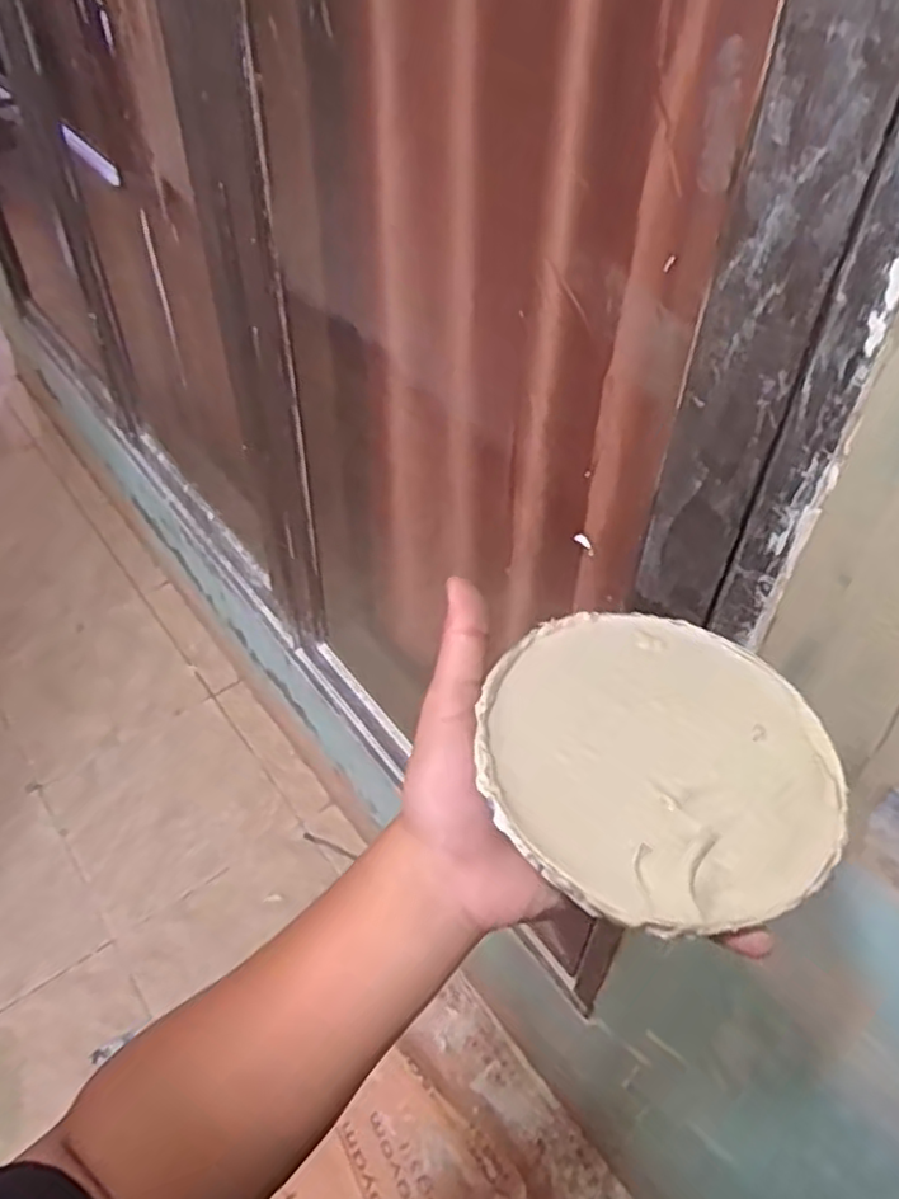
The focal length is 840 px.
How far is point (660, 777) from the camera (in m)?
0.34
